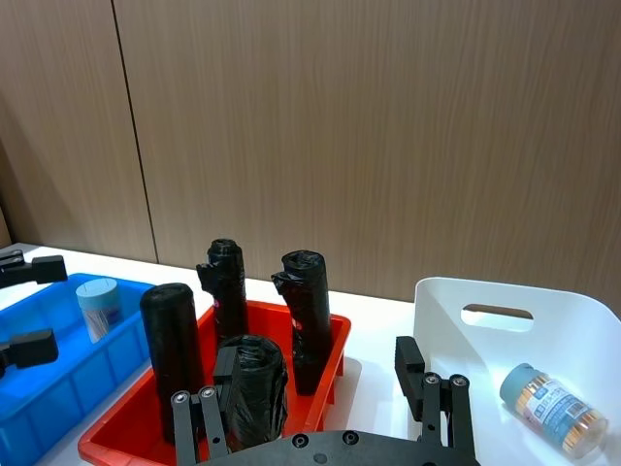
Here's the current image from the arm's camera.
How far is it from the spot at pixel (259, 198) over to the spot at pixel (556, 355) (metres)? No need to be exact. 0.46 m
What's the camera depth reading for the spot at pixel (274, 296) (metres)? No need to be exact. 0.65 m
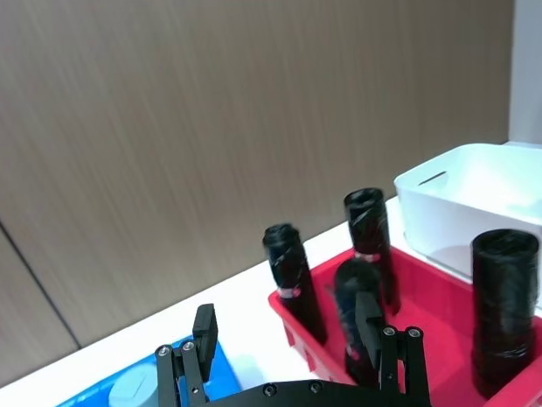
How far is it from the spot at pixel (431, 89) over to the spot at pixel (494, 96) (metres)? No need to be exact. 0.20 m
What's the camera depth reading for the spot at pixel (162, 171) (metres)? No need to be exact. 0.50 m
